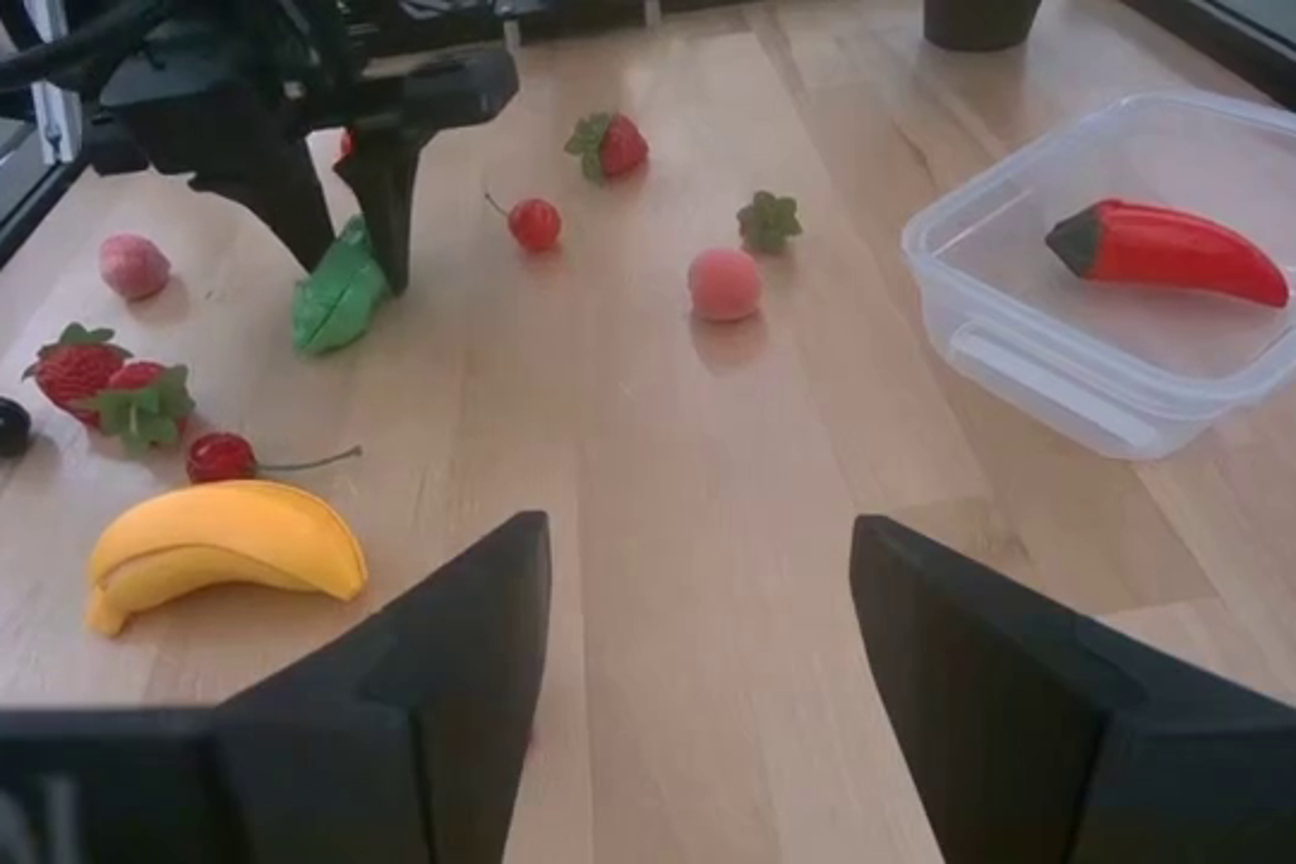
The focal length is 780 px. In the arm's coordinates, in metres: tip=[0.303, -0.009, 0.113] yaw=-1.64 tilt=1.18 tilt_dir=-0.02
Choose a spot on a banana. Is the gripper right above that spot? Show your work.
Banana: at (241, 529)
Spot straight below the gripper: (736, 862)
Gap right in the picture ≈ -0.149 m
Gap up in the picture ≈ 0.092 m
Picture right, in the arm's axes = (cos(yaw), sin(yaw)) = (cos(-1.64), sin(-1.64)) = (-0.069, -0.998)
Picture up, in the arm's axes = (-sin(yaw), cos(yaw)) = (0.998, -0.069)
Move = gap right × picture right + gap up × picture up = -0.149 × (-0.069, -0.998) + 0.092 × (0.998, -0.069) = (0.102, 0.142) m
Target = tip + move = (0.303, -0.009) + (0.102, 0.142) = (0.405, 0.133) m
Length of the move = √(0.102² + 0.142²) = 0.175 m
Lined up (within 0.02 m)? 0.175 ≥ 0.02, so no
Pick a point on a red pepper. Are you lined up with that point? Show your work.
Red pepper: at (1126, 241)
Spot straight below the gripper: (736, 862)
Gap right in the picture ≈ 0.174 m
Gap up in the picture ≈ 0.207 m
Picture right, in the arm's axes = (cos(yaw), sin(yaw)) = (cos(-1.64), sin(-1.64)) = (-0.069, -0.998)
Picture up, in the arm's axes = (-sin(yaw), cos(yaw)) = (0.998, -0.069)
Move = gap right × picture right + gap up × picture up = 0.174 × (-0.069, -0.998) + 0.207 × (0.998, -0.069) = (0.195, -0.188) m
Target = tip + move = (0.303, -0.009) + (0.195, -0.188) = (0.498, -0.197) m
Length of the move = √(0.195² + (-0.188)²) = 0.271 m
Lined up (within 0.02 m)? 0.271 ≥ 0.02, so no
